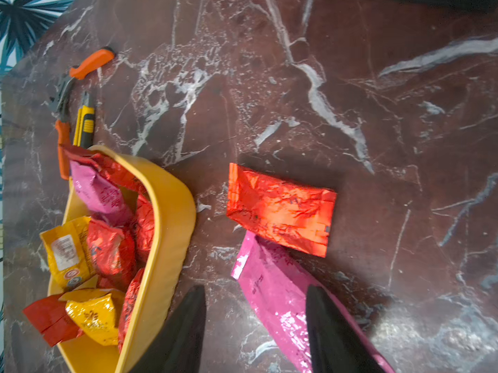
how far sideways is the pink sachet at column 272, row 297 from the tool tip
right by 1.4 centimeters
Looking down the gripper's axis, how far ahead of the tips is the pink sachet at column 272, row 297?
approximately 6.3 centimeters
Camera frame question: should the TCP go up or down to point at the pink sachet at column 272, row 297?
down
